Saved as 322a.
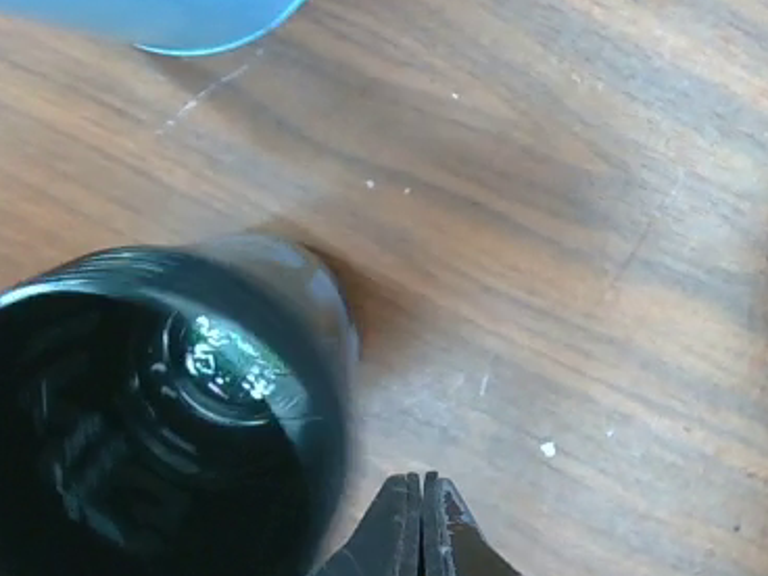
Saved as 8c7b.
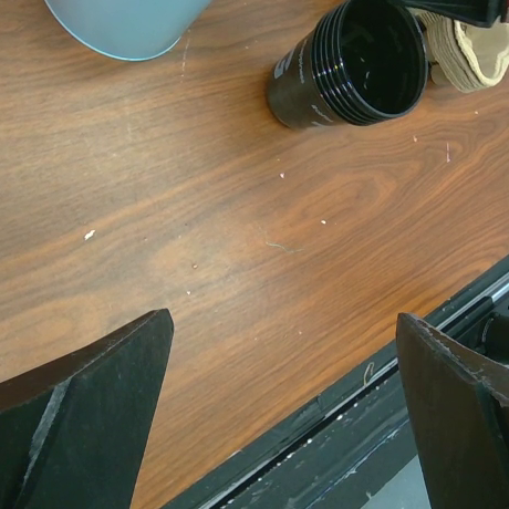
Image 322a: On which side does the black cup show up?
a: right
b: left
b
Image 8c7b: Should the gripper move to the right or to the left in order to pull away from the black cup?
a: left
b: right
a
